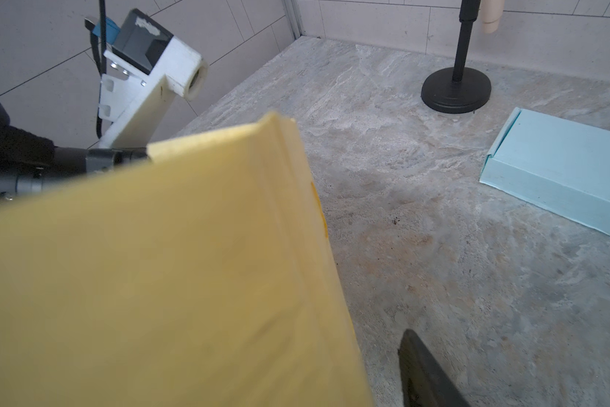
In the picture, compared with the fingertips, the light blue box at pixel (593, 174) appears higher.
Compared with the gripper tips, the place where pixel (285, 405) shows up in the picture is lower.
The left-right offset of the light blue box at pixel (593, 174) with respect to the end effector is 28.3 cm right.
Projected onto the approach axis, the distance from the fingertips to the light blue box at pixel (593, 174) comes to 19.2 cm.
